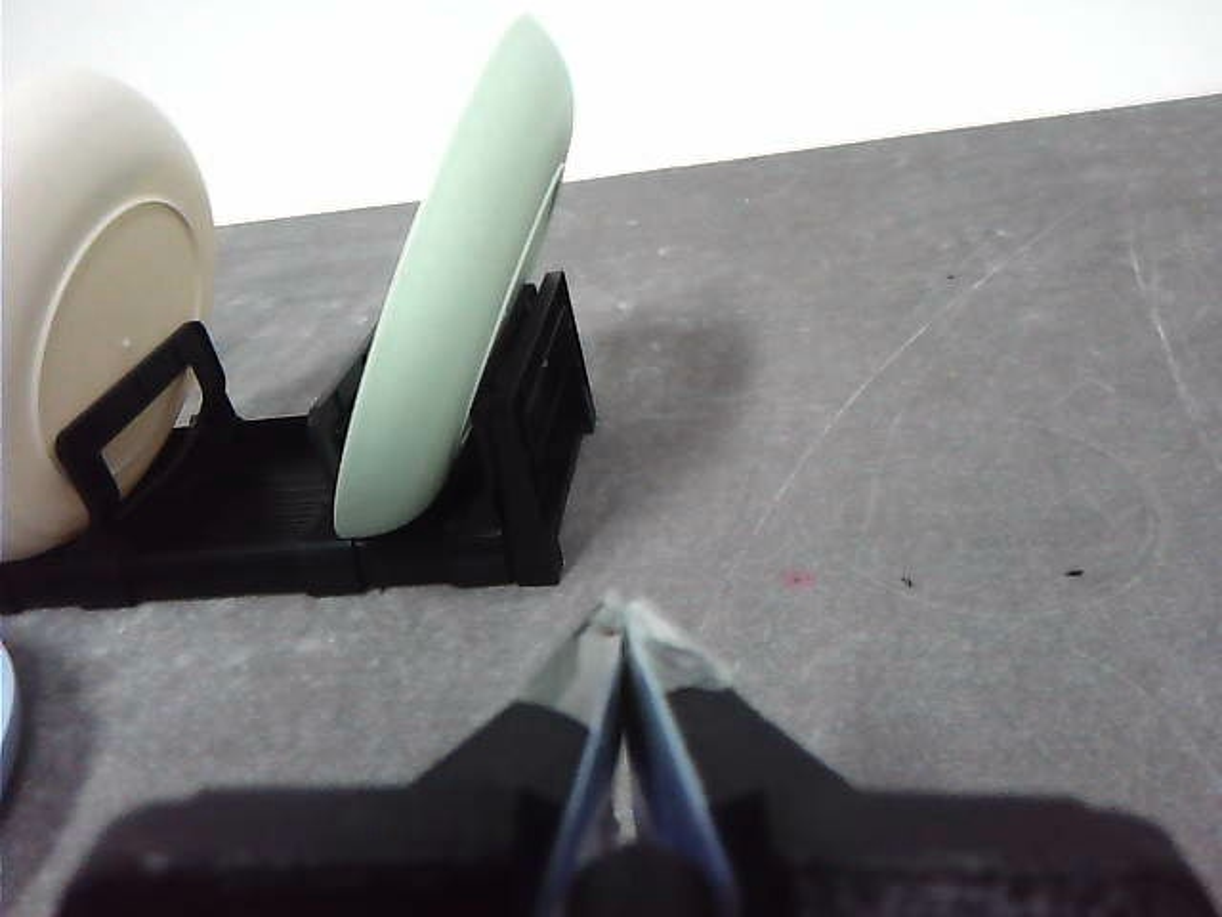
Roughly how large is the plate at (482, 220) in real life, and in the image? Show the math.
Actual span: about 17.2 cm
Edge pixels: (357, 536), (551, 43)
Apparent span = sqrt((551 - 357)^2 + (536 - 43)^2) = 530 px
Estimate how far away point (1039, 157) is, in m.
0.607
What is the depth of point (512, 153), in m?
0.246
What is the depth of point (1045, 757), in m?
0.232
